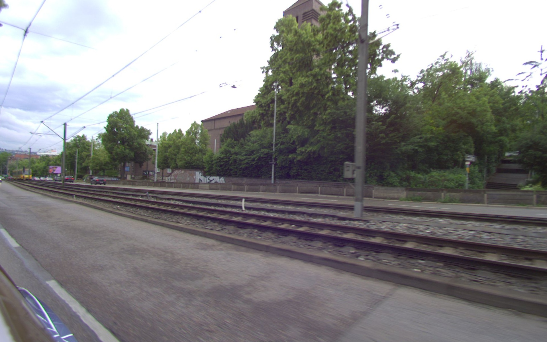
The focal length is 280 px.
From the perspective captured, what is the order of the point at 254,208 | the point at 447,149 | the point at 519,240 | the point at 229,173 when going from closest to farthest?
the point at 519,240
the point at 254,208
the point at 447,149
the point at 229,173

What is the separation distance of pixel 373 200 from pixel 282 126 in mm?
14196

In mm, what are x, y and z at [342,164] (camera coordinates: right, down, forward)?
(5911, -485, 23113)

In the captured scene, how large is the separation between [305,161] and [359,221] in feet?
54.3

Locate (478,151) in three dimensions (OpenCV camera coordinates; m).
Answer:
(20.83, -1.78, 28.35)

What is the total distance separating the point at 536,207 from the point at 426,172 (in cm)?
982

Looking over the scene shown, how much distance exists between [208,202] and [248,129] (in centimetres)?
2003

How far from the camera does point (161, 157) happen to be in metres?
59.5

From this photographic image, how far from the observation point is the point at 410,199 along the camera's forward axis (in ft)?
60.2

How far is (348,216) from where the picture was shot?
9833mm

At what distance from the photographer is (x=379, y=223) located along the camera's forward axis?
26.1 ft

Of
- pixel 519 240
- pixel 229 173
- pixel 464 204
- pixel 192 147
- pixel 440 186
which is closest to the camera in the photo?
pixel 519 240

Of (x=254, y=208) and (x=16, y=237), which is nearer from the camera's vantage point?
(x=16, y=237)

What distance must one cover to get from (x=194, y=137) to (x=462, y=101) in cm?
4208

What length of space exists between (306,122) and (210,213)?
15.9 meters

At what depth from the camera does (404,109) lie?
21.9m

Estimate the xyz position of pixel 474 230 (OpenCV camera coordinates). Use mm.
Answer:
(5074, 1439, 7018)

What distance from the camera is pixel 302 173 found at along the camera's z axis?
25.6m

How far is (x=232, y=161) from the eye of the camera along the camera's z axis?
1281 inches

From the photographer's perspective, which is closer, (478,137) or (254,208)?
(254,208)

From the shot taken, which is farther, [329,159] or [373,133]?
[329,159]

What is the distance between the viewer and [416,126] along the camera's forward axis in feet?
66.8

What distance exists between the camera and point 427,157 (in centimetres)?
2523
